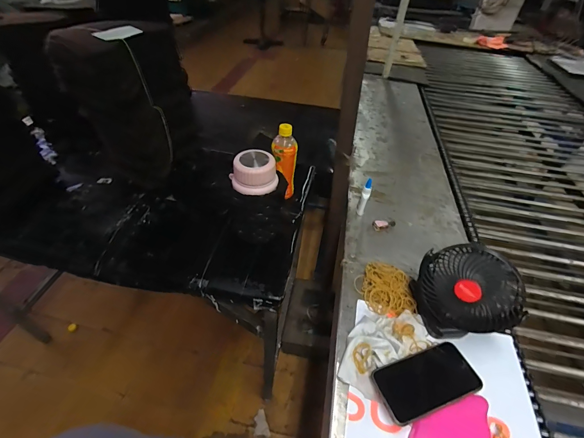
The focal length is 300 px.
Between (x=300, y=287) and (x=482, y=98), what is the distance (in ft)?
5.485

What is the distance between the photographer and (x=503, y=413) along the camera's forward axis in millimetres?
469

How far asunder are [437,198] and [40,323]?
4.895ft

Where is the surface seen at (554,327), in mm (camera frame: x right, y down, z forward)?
(1116, 460, 1269)

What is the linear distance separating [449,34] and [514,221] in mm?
1337

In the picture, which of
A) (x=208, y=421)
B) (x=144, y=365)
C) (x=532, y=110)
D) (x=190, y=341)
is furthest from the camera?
(x=532, y=110)

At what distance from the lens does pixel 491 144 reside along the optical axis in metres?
1.907

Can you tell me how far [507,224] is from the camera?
1.663 metres

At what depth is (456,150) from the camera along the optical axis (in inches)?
80.39

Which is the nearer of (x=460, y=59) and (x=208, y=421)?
(x=208, y=421)

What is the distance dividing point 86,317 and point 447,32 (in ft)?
8.762

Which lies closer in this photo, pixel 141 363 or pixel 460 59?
pixel 141 363

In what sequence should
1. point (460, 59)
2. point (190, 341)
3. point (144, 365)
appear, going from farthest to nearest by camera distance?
point (460, 59), point (190, 341), point (144, 365)

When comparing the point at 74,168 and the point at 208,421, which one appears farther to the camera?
the point at 208,421

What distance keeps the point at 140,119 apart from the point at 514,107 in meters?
2.081

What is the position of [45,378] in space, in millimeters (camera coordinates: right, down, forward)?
(-874, 566, 1048)

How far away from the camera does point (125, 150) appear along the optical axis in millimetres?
782

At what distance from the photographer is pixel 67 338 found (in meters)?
1.143

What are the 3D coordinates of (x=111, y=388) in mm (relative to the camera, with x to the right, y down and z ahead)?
(-639, 599, 1047)

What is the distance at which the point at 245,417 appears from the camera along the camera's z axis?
104.7 centimetres

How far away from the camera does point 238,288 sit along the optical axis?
2.006 ft

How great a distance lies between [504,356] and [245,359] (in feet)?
3.121

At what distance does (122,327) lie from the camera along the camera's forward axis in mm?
1229
